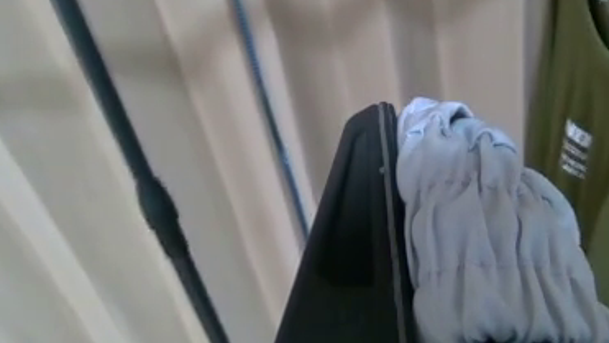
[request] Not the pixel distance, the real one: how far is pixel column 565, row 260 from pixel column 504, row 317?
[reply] 1.6 cm
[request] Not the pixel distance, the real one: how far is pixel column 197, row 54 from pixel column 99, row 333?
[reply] 68.5 cm
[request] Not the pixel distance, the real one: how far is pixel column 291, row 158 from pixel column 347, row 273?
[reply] 78.3 cm
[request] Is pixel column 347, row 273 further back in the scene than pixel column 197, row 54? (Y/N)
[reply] N
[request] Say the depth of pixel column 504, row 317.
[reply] 7.2 cm
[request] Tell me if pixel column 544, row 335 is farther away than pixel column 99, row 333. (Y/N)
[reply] N
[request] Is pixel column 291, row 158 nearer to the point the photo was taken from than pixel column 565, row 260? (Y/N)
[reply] N
